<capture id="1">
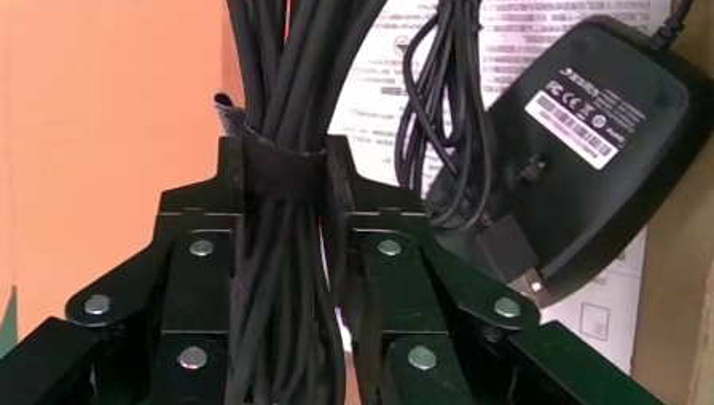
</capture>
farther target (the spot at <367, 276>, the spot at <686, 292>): The spot at <686, 292>
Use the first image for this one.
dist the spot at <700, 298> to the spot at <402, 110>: 12.0 cm
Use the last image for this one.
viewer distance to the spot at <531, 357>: 10.5 cm
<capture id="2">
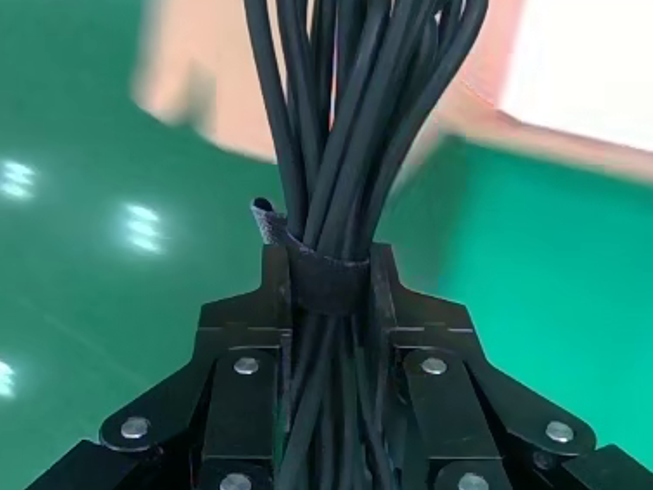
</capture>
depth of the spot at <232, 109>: 48.4 cm
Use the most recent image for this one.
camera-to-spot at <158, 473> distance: 10.3 cm
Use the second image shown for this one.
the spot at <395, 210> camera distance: 46.7 cm
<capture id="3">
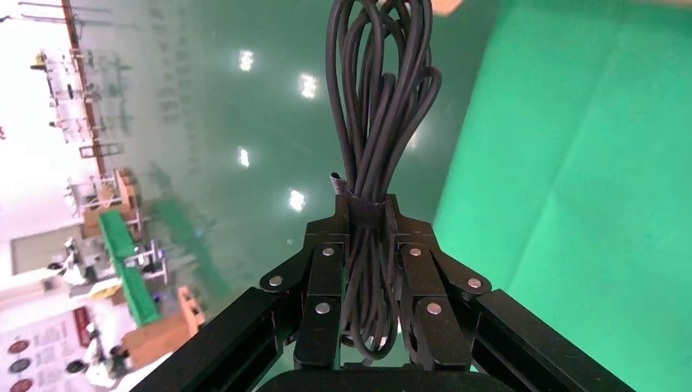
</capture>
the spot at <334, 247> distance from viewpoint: 12.4 cm
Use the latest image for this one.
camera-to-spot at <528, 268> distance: 40.6 cm
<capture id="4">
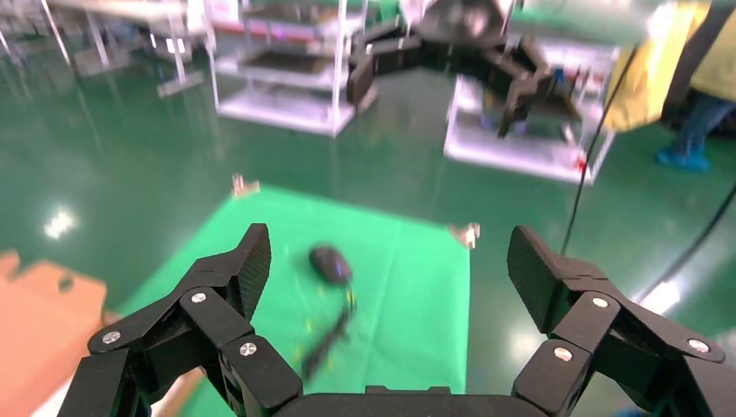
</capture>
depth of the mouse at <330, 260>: 69.0 cm
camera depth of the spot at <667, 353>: 9.3 cm
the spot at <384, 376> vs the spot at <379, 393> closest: The spot at <379, 393>
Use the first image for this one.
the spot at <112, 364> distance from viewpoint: 10.0 cm
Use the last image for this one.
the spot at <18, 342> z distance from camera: 52.1 cm
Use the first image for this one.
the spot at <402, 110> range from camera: 28.5 cm
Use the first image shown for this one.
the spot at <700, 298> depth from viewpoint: 24.0 cm
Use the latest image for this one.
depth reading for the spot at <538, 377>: 7.9 cm
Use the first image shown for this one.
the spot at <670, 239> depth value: 24.1 cm
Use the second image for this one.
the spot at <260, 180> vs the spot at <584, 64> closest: The spot at <584, 64>
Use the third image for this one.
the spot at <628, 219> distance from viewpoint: 32.1 cm
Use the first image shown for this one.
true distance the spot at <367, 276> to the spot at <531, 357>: 2.7 cm
